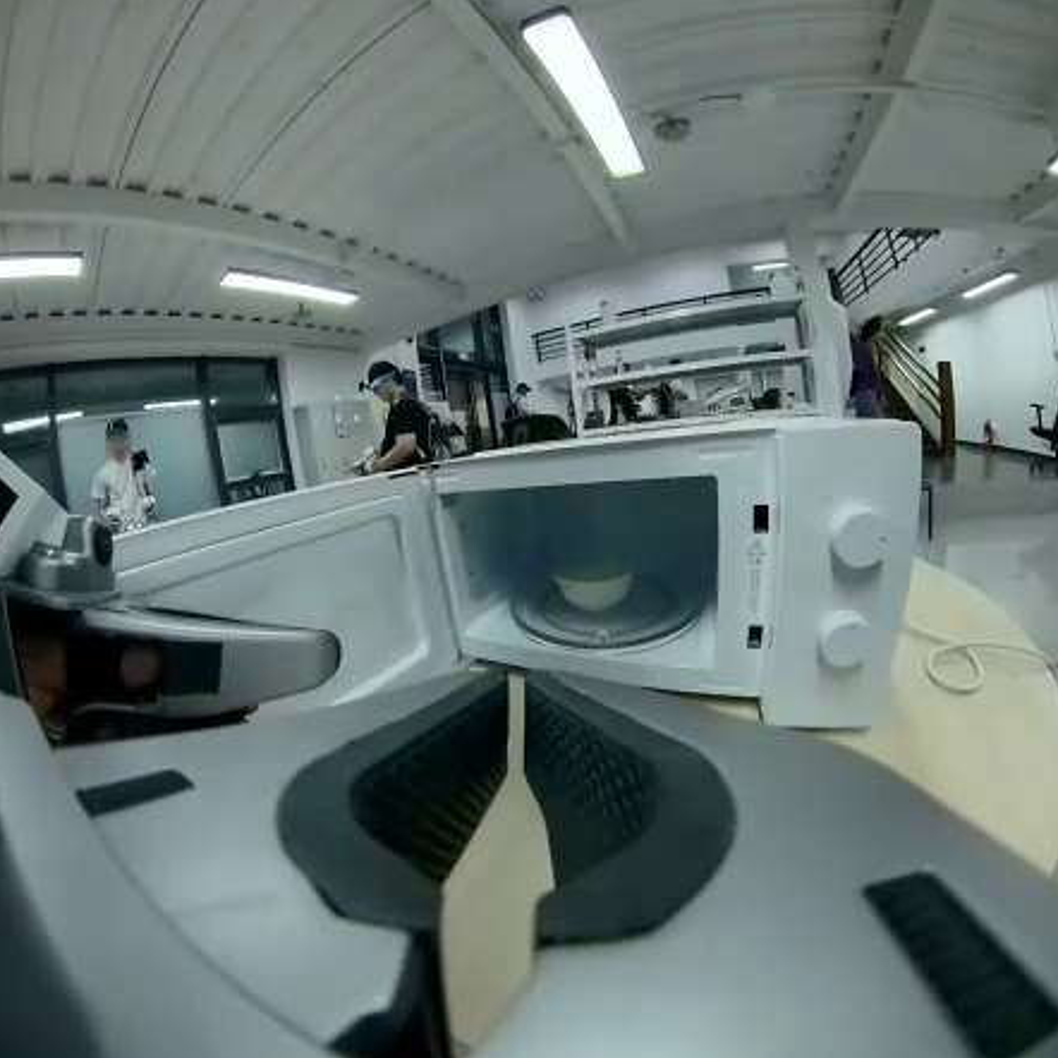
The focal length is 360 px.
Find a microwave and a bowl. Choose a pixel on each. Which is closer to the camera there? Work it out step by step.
Microwave: pixel (752, 551), depth ≈ 26.1 cm
Bowl: pixel (587, 590), depth ≈ 42.2 cm
Compare the depths: 26.1 < 42.2
Closer to the camera: microwave
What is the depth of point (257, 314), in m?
3.429
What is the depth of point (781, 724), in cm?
24.1
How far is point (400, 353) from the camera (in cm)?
524.1
